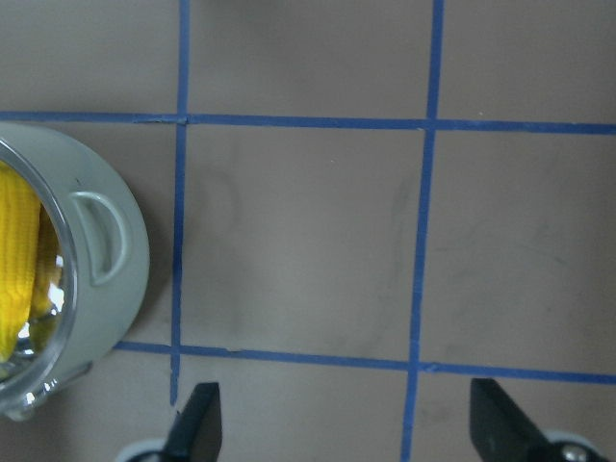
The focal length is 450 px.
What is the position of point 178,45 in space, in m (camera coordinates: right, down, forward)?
(-0.126, -0.181, 0.431)

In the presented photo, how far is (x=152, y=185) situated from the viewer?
44.8 cm

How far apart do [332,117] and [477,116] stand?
134 millimetres

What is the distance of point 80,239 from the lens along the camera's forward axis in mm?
327

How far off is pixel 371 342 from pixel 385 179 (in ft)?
0.529

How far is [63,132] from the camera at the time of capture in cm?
45.1

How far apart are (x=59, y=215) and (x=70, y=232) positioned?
15mm

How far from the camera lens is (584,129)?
15.97 inches

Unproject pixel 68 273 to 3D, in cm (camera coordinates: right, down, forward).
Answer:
(-17.5, 3.0, 32.4)

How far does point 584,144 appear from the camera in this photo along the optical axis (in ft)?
1.336

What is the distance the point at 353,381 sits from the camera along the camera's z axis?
45.1cm

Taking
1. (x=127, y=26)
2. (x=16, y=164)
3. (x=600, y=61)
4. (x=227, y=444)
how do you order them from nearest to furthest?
(x=16, y=164) < (x=600, y=61) < (x=127, y=26) < (x=227, y=444)

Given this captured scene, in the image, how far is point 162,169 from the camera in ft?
1.462

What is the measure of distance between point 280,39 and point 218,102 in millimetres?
83

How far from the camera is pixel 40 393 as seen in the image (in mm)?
362

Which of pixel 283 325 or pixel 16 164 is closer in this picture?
pixel 16 164

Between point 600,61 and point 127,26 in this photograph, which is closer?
point 600,61

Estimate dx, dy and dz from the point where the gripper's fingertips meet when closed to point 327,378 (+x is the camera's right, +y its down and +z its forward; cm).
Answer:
(0.6, 9.0, 29.3)

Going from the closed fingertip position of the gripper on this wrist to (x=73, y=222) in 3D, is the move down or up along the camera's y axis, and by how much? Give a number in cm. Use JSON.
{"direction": "up", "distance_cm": 6.5}

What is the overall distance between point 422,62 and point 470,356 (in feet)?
0.936

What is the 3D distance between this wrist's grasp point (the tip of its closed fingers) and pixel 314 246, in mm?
283

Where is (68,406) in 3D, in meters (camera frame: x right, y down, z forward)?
(-0.260, 0.188, 0.482)

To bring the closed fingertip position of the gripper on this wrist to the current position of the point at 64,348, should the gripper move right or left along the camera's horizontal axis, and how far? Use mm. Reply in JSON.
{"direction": "left", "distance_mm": 195}

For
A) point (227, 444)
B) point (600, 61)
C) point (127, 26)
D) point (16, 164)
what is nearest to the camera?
point (16, 164)

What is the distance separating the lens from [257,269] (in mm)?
448

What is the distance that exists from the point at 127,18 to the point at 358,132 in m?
0.250
